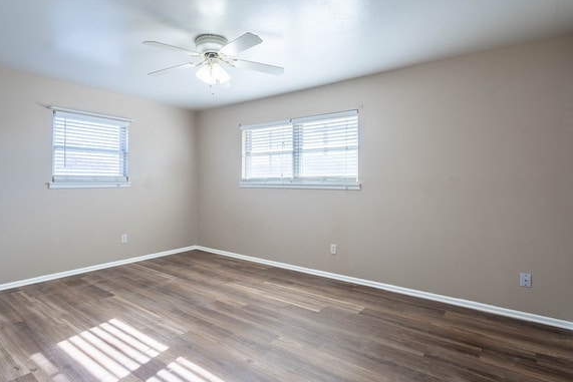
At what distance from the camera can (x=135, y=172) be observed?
468 centimetres

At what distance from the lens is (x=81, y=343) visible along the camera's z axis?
2.27 meters

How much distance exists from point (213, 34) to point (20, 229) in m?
3.15

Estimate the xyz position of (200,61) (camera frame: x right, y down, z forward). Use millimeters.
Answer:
(-850, -1270, 3095)

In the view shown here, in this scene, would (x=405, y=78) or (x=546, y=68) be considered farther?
(x=405, y=78)

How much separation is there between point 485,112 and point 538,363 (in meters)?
2.05

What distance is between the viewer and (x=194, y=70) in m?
3.48

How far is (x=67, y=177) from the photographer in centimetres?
398

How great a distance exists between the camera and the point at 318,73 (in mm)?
3568

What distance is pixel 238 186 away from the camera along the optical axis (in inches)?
194

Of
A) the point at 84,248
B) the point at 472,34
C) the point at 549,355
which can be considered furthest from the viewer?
the point at 84,248

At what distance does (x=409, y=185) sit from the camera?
3.35 meters

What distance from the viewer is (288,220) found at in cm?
436

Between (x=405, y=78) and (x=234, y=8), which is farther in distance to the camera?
(x=405, y=78)

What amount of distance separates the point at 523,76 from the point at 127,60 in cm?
370

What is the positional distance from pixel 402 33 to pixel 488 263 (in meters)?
2.18

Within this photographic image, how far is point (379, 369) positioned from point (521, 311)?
165 cm

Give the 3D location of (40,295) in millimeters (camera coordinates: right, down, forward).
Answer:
(-2562, 1087, 3235)

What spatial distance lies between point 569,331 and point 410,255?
1.33m

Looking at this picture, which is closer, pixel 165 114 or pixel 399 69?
pixel 399 69

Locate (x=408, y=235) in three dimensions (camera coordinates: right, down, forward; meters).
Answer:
(1.30, 0.47, 3.36)

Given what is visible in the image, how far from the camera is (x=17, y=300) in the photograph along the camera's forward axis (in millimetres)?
3086

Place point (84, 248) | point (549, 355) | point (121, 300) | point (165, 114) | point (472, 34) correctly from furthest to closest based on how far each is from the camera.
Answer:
1. point (165, 114)
2. point (84, 248)
3. point (121, 300)
4. point (472, 34)
5. point (549, 355)
